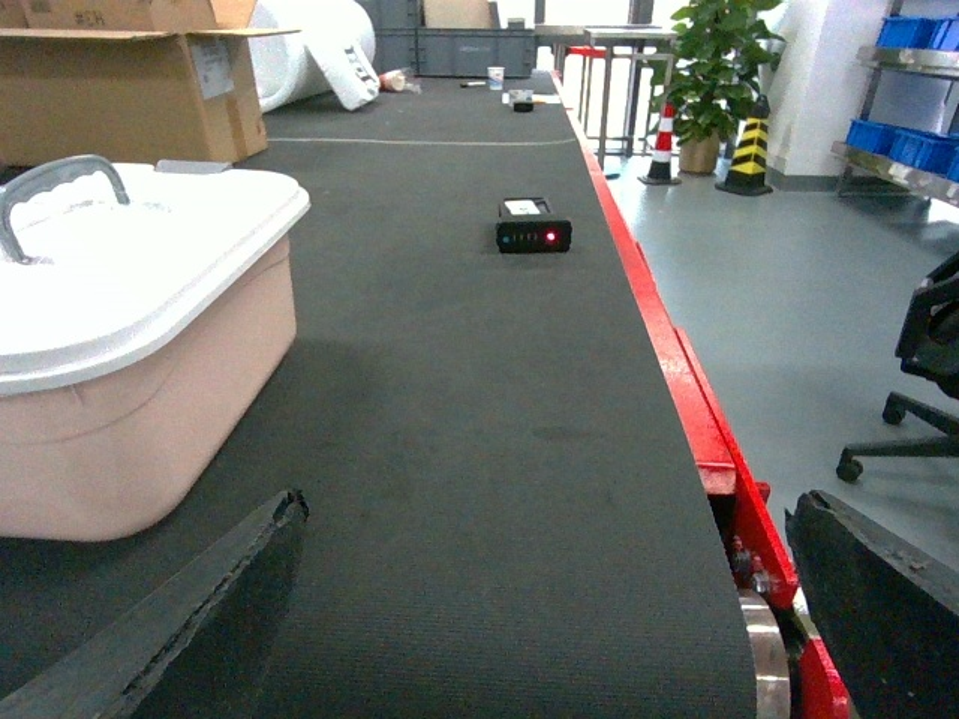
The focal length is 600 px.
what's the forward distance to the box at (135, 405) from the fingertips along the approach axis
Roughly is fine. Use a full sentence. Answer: Moving straight along its axis, the tool tip reaches the level of the box at (135, 405) after 8 in.
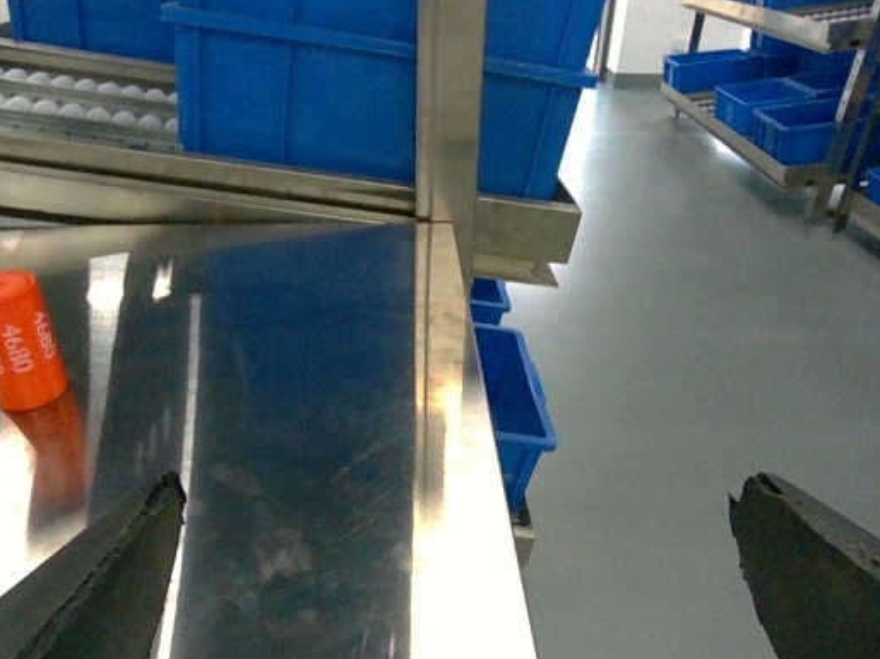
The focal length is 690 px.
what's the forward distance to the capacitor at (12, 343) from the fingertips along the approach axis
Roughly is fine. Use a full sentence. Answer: Moving straight along its axis, the tool tip reaches the level of the capacitor at (12, 343) after 11 in.
